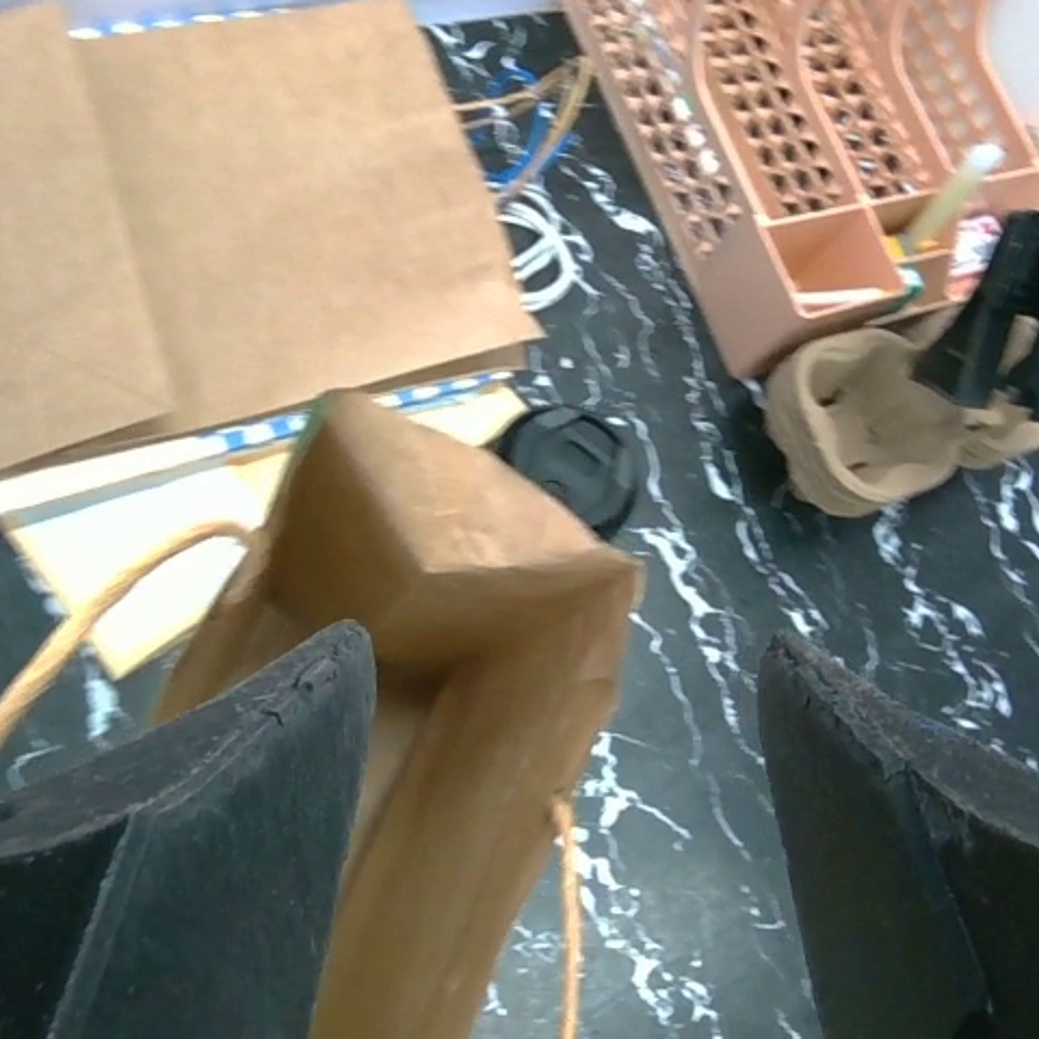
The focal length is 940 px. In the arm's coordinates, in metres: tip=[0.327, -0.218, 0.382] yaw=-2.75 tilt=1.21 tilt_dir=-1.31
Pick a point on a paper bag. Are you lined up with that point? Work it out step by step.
Paper bag: at (423, 546)
Where the gripper would land, going straight down: (343, 773)
Offset right in the image ≈ -0.001 m
Offset up in the image ≈ 0.055 m
Image right, in the arm's axes = (cos(yaw), sin(yaw)) = (cos(-2.75), sin(-2.75)) = (-0.924, -0.382)
Image up, in the arm's axes = (-sin(yaw), cos(yaw)) = (0.382, -0.924)
Move = offset right × image right + offset up × image up = -0.001 × (-0.924, -0.382) + 0.055 × (0.382, -0.924) = (0.022, -0.050) m
New position = tip + move = (0.327, -0.218) + (0.022, -0.050) = (0.349, -0.268) m
Length of the move = √(0.022² + (-0.050)²) = 0.055 m
Lined up (within 0.02 m)? 0.055 ≥ 0.02, so no
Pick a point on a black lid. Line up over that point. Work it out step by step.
Black lid: at (557, 444)
Where the gripper would land, going straight down: (343, 773)
Offset right in the image ≈ 0.101 m
Offset up in the image ≈ 0.179 m
Image right, in the arm's axes = (cos(yaw), sin(yaw)) = (cos(-2.75), sin(-2.75)) = (-0.924, -0.382)
Image up, in the arm's axes = (-sin(yaw), cos(yaw)) = (0.382, -0.924)
Move = offset right × image right + offset up × image up = 0.101 × (-0.924, -0.382) + 0.179 × (0.382, -0.924) = (-0.025, -0.204) m
New position = tip + move = (0.327, -0.218) + (-0.025, -0.204) = (0.302, -0.422) m
Length of the move = √((-0.025)² + (-0.204)²) = 0.206 m
Lined up before moving (within 0.02 m)? 0.206 ≥ 0.02, so no
